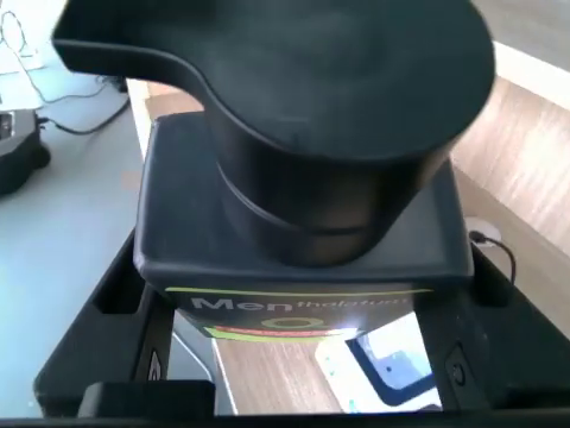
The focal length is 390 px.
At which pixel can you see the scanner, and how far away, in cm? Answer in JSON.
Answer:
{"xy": [390, 364], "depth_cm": 34.9}

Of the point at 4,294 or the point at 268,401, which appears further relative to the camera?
the point at 4,294

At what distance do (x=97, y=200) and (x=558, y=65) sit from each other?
178.8 centimetres

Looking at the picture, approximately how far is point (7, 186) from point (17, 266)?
428 millimetres

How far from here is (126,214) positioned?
5.506 ft

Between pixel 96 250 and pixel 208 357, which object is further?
pixel 96 250

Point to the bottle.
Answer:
[308,203]

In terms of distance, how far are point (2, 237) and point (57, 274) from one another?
36.1 cm

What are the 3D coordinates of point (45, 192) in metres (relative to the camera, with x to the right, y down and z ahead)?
(-1.135, -0.105, 1.753)

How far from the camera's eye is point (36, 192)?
5.733 ft

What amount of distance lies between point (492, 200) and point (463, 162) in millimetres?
81

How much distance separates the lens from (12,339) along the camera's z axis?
1.21 meters

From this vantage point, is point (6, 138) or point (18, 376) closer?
point (18, 376)

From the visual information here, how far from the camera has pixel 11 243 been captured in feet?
4.95

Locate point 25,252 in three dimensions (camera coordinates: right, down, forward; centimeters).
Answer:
(-104.1, 15.5, 147.6)

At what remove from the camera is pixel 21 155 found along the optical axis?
5.207 ft

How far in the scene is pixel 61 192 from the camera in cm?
176.0

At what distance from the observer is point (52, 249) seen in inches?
59.06

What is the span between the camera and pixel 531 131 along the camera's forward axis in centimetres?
55.4
